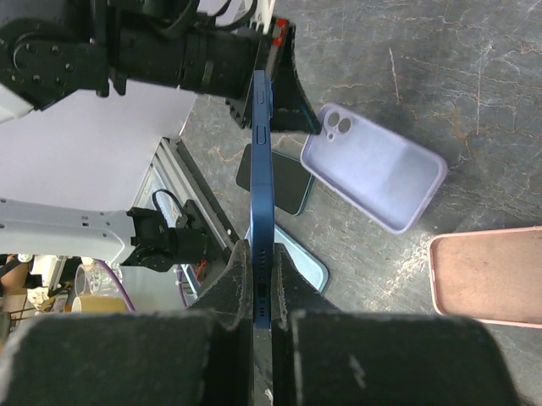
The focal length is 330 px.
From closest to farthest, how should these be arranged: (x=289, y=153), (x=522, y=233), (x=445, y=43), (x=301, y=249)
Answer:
(x=522, y=233) → (x=445, y=43) → (x=301, y=249) → (x=289, y=153)

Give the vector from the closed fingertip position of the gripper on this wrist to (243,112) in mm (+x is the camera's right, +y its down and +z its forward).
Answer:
(-21, -102, 146)

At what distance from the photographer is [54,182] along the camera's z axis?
71.4 cm

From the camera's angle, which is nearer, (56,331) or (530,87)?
(56,331)

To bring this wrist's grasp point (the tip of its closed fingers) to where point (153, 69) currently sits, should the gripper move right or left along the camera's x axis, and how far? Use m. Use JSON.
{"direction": "left", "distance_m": 0.090}

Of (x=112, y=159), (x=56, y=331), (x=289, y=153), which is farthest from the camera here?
(x=112, y=159)

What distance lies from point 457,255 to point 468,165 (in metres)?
0.083

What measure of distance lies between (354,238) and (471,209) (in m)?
0.124

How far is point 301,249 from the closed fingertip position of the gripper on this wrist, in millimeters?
281

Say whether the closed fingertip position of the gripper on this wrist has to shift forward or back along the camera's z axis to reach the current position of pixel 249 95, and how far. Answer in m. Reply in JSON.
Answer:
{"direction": "forward", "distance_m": 0.138}

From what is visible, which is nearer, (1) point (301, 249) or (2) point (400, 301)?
(2) point (400, 301)

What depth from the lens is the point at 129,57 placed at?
25.0cm

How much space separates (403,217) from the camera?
0.290m

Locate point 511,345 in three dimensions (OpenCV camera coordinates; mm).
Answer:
(196, 114, 264)

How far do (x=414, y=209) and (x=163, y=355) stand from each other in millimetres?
285

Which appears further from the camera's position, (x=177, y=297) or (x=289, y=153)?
(x=177, y=297)

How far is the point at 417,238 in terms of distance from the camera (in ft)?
1.076

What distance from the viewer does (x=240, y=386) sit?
56 mm

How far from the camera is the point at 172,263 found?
0.522m

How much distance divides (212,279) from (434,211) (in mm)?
367

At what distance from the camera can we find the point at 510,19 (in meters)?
0.289

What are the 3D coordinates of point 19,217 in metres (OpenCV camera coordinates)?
(-0.283, 0.016, 0.372)

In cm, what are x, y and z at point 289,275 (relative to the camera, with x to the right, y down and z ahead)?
(0.6, 2.2, 10.3)

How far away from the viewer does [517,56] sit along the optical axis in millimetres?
282

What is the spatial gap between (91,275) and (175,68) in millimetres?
762

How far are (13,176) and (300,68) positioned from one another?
0.612 m

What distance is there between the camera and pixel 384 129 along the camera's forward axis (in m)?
0.305
